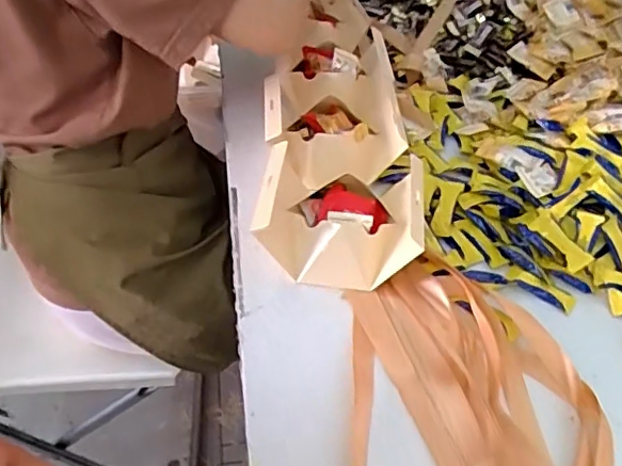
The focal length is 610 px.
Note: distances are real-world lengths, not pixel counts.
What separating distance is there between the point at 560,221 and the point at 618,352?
0.14 metres

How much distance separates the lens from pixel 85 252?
0.73m

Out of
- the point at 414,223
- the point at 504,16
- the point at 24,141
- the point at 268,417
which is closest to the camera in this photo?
the point at 268,417

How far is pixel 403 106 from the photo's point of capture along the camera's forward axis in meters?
0.75

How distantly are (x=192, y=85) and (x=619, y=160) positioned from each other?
0.96m

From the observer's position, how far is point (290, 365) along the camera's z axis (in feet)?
1.67

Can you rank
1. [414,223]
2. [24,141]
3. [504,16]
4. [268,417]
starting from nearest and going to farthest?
[268,417] < [414,223] < [24,141] < [504,16]

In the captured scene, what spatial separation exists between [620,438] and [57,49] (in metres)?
0.65

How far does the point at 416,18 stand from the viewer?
916 mm

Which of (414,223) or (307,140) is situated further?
(307,140)

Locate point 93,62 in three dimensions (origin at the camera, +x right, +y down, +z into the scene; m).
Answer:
(-0.230, -0.181, 0.652)

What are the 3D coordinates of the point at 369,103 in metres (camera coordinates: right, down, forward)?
(0.073, -0.160, 0.745)

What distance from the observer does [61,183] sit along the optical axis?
2.283 feet

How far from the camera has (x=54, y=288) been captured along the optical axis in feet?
2.54

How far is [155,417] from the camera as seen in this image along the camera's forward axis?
1.22m

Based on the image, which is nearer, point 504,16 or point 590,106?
point 590,106

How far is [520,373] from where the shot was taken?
1.654ft

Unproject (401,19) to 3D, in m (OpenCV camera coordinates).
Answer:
(0.139, -0.325, 0.911)

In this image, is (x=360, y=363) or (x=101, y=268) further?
(x=101, y=268)

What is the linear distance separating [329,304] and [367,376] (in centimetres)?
8.2

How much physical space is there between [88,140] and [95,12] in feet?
0.49

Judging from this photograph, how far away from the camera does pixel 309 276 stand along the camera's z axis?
0.57 metres

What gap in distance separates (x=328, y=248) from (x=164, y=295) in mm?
260
